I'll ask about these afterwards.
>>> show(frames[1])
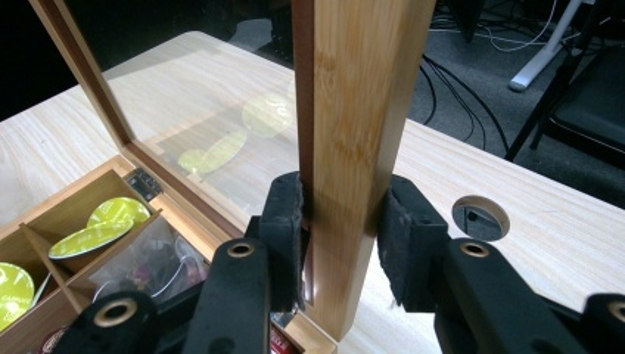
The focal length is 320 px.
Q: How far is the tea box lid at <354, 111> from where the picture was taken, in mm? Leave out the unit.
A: 69
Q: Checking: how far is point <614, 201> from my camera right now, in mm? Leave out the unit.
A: 1015
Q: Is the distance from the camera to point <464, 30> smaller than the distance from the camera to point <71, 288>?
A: No
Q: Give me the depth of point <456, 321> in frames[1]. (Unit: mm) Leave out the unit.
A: 69
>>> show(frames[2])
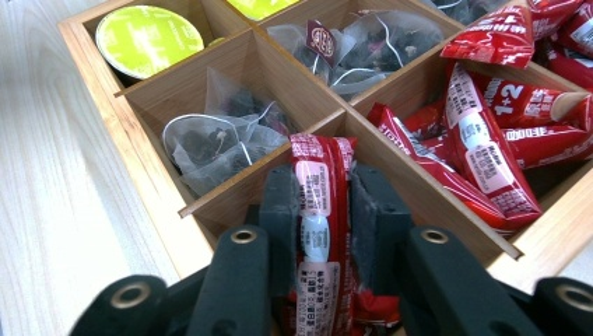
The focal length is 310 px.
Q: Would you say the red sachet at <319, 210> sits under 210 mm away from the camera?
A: Yes
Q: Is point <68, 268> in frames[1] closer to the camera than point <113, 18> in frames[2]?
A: No
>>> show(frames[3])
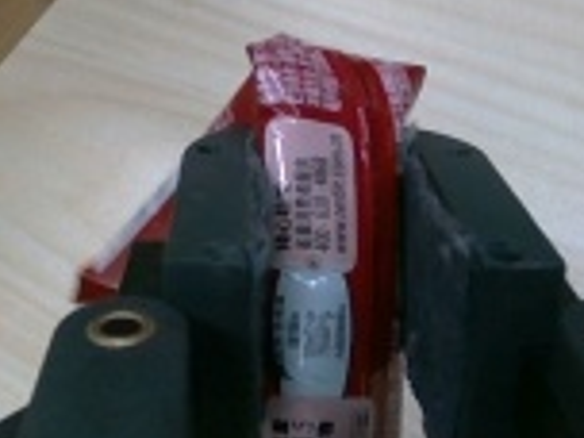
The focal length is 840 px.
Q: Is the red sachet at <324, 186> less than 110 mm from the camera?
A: Yes
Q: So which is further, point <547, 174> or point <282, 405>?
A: point <547, 174>
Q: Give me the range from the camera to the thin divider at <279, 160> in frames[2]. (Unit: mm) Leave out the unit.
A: 96
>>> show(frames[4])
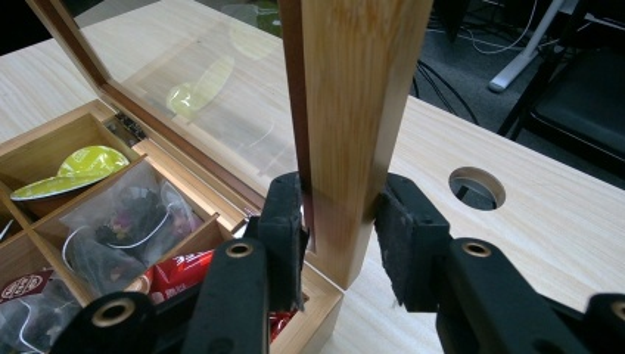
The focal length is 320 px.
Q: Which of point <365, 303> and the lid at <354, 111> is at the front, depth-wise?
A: lid at <354, 111>
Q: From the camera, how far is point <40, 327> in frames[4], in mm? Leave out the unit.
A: 143
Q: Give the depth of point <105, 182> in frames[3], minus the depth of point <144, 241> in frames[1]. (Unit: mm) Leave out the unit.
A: -36
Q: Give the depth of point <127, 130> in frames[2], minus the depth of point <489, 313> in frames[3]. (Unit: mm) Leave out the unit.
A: 48
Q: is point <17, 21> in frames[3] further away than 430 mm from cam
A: No
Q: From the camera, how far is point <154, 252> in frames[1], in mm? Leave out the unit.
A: 210
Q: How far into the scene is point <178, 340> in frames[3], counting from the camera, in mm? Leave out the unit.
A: 65
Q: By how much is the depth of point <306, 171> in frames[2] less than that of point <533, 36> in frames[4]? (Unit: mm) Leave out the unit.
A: 1452
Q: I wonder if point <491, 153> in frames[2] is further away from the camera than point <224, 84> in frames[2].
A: No
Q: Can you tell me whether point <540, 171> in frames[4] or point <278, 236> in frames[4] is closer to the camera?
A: point <278, 236> in frames[4]
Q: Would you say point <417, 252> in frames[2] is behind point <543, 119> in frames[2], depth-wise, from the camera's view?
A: No
